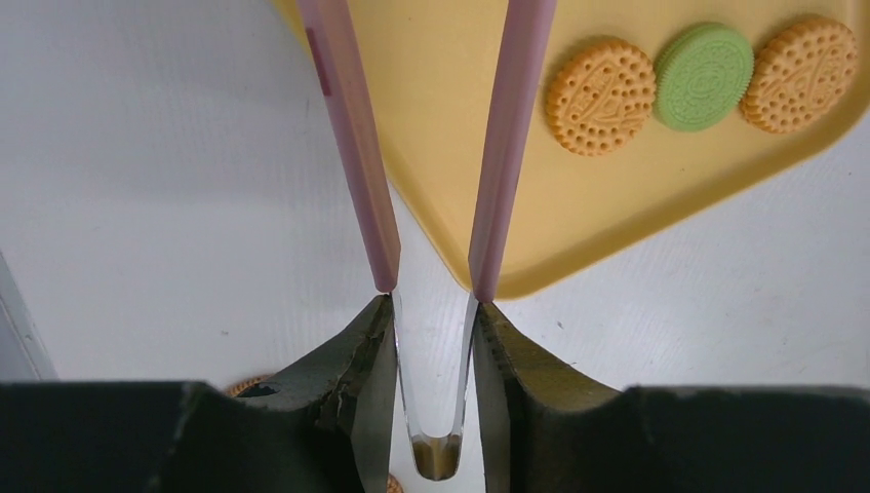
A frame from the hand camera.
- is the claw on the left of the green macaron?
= Yep
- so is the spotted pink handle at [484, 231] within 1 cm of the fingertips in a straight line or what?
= Nope
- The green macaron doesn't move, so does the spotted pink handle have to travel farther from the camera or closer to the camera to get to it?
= farther
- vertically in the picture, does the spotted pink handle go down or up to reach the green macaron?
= up
